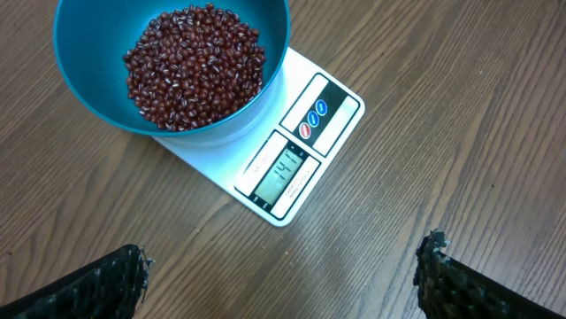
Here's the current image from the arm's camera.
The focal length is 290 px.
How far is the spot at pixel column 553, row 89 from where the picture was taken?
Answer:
~313 mm
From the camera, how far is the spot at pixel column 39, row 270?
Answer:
~265 mm
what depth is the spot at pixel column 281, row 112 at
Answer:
~276 mm
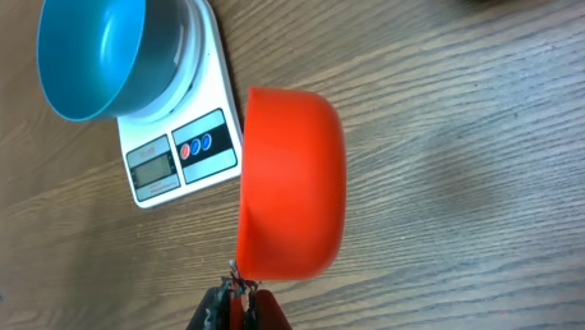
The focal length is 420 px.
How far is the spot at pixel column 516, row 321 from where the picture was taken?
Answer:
~271 mm
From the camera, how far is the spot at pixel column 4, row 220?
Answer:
~615 mm
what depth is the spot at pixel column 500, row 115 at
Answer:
~280 mm
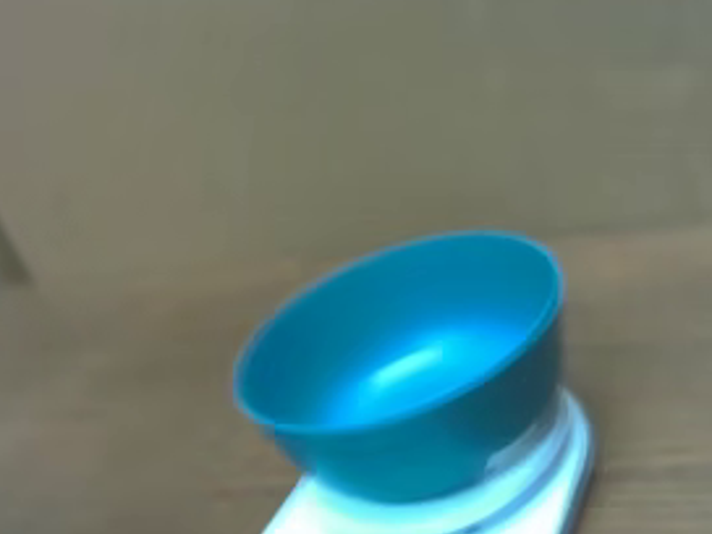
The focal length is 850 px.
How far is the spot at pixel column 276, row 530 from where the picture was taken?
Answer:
~434 mm
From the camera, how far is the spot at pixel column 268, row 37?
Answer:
~729 mm
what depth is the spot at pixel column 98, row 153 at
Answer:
~901 mm
